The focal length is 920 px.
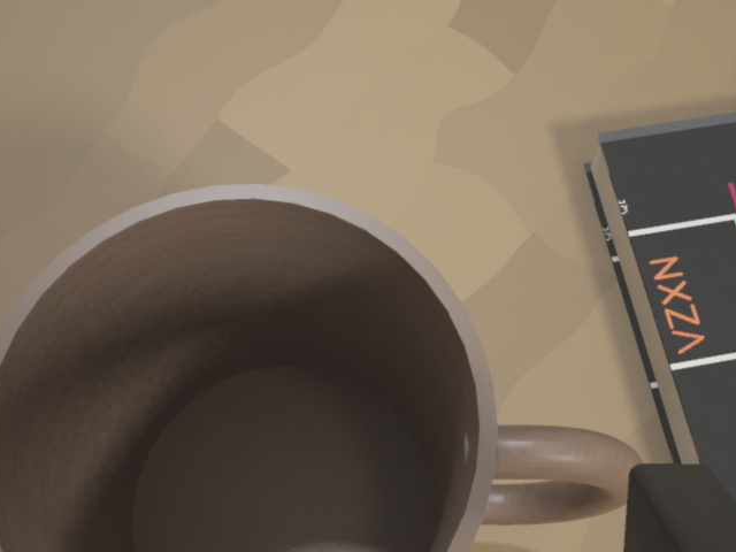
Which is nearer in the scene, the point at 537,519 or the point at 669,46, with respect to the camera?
the point at 537,519

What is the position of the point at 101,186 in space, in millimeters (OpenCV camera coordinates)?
(-84, -28, 289)

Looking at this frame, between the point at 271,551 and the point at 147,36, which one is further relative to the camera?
the point at 147,36

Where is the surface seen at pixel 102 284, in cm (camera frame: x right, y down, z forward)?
(-5.0, 0.2, 17.4)

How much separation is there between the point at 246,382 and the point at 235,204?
10.3cm

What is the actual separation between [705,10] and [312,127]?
0.473ft

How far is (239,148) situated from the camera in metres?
0.295

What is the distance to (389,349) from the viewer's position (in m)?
0.214

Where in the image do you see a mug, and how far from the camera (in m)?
(257,395), 0.260 m

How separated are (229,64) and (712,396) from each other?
0.603 ft

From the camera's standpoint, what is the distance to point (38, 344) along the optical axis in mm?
166

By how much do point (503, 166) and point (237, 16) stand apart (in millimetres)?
105

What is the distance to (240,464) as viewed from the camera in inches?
9.94

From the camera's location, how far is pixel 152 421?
0.800 ft

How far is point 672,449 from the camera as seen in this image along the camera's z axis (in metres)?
0.258

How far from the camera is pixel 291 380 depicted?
0.262 m

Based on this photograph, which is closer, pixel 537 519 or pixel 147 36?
pixel 537 519

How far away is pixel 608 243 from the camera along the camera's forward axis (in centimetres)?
28.2
